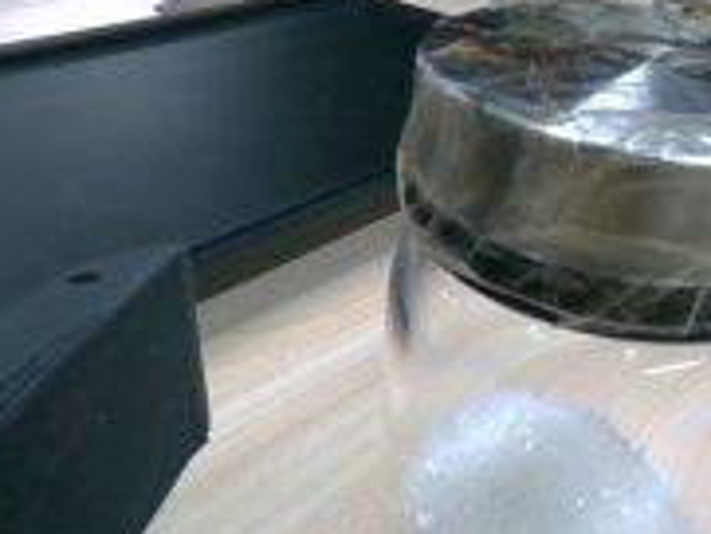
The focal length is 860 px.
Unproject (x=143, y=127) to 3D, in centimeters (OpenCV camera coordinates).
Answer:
(-7.8, -5.4, 34.5)

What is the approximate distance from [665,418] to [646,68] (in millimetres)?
41

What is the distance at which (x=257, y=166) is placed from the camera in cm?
31.3

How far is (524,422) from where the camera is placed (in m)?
0.098

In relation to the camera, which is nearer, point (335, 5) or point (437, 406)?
point (437, 406)

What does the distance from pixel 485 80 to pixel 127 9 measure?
0.446 metres

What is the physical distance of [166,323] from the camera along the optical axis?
9.2 centimetres

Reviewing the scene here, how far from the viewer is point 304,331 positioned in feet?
0.783

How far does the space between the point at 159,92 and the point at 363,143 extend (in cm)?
10.2

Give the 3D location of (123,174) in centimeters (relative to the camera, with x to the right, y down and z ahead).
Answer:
(-7.6, -3.2, 31.1)

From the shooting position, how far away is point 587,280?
0.283 feet

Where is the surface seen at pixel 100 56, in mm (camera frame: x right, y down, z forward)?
(-113, -96, 413)

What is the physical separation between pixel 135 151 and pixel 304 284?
103mm

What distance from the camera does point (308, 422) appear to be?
209 millimetres

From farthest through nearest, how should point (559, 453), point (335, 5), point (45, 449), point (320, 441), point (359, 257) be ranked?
point (335, 5) > point (359, 257) > point (320, 441) > point (559, 453) > point (45, 449)

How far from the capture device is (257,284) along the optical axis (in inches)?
10.28

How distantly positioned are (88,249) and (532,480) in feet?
0.650

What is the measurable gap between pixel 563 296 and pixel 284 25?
0.392 metres

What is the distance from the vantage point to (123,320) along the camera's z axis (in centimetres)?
8.3

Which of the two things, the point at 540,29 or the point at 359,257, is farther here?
the point at 359,257

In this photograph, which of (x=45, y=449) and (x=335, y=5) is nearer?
(x=45, y=449)

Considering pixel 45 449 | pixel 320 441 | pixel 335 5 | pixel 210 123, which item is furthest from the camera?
pixel 335 5

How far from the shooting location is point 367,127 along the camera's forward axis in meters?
0.339
